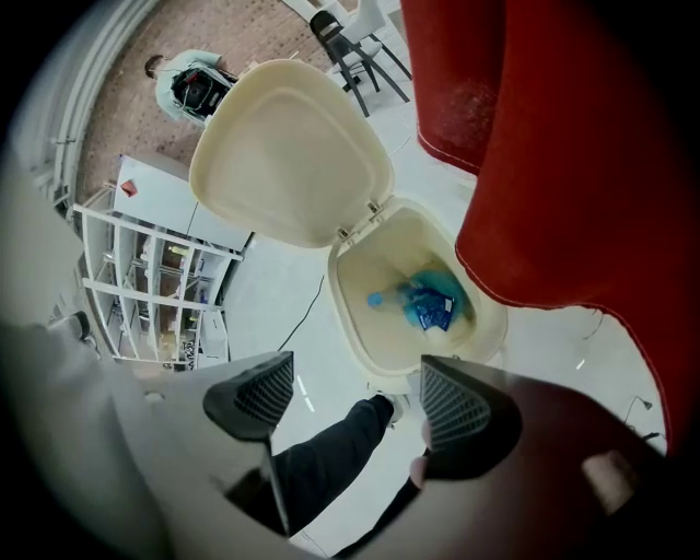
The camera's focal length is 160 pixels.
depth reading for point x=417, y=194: 65.5 cm.
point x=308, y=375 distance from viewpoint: 80.8 cm.
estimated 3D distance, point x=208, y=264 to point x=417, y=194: 222.6 cm.
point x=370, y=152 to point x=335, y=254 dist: 17.1 cm.
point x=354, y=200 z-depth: 23.7 cm.
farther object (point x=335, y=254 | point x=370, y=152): Point x=335, y=254.
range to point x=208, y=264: 158.8 cm.
